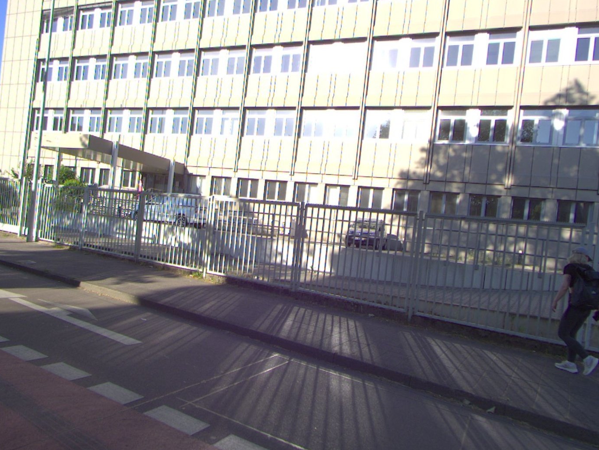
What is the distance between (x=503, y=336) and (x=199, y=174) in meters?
29.9

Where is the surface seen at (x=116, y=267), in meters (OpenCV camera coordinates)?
(-4.67, 1.04, 10.72)

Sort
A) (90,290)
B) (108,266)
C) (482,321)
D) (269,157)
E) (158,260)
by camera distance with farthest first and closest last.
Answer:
(269,157), (158,260), (108,266), (90,290), (482,321)

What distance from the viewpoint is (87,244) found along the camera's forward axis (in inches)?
503

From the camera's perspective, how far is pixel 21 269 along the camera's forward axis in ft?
31.1

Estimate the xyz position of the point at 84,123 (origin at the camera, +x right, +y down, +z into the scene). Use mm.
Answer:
(-19998, -9065, 39140)

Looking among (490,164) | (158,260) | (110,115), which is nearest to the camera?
(158,260)

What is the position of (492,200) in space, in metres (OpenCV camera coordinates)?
(11.93, -1.46, 27.24)

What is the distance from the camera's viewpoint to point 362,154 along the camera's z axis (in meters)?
29.8

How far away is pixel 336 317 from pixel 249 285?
2635 millimetres

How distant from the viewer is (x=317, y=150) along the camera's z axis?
102 ft

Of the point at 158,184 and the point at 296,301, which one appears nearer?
the point at 296,301

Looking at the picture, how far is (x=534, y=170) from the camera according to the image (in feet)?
86.2

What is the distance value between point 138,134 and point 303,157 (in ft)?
51.2

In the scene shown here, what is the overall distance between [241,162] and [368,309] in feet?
85.4

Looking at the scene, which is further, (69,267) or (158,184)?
(158,184)

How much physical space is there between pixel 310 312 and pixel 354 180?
22676 mm

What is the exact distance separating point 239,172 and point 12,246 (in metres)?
21.3

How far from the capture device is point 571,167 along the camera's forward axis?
25673mm

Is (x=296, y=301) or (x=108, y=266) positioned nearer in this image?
(x=296, y=301)

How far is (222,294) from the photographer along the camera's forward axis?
28.9ft

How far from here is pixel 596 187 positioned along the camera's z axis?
25.1m

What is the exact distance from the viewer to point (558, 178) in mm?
25740
